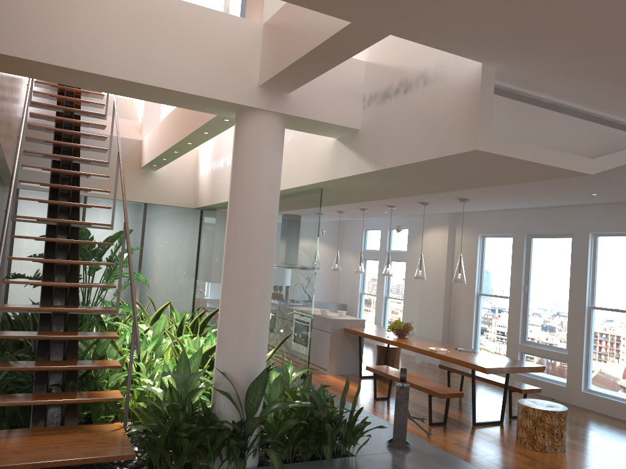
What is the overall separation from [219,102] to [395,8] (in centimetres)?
142

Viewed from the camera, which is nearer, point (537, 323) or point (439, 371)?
point (537, 323)

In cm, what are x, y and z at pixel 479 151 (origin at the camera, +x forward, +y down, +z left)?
(273, -42, -84)

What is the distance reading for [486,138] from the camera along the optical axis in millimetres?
2720

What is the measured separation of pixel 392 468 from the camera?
11.4 ft

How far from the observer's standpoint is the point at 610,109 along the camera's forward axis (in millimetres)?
3281

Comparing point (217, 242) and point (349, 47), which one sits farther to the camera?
point (217, 242)

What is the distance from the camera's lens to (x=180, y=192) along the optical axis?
7423 mm

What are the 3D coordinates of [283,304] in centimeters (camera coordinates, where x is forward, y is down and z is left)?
(492, 63, 27)

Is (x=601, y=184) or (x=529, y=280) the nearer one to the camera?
(x=601, y=184)

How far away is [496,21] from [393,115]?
1147 mm

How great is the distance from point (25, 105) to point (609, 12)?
4669 mm

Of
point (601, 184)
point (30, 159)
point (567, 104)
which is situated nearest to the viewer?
point (567, 104)

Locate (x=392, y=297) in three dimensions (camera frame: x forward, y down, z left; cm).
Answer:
(1127, 132, -166)

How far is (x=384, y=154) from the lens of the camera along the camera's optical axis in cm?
341

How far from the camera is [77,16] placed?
114 inches

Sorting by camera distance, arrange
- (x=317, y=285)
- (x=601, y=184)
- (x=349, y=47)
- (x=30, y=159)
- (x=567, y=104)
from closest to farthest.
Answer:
(x=349, y=47), (x=567, y=104), (x=601, y=184), (x=30, y=159), (x=317, y=285)

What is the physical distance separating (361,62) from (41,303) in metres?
2.91

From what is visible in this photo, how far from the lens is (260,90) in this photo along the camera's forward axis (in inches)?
133

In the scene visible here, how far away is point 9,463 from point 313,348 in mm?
6035

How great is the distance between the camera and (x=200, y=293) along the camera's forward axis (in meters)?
7.31

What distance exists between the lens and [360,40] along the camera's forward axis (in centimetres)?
256

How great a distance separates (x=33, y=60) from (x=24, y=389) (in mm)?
2351
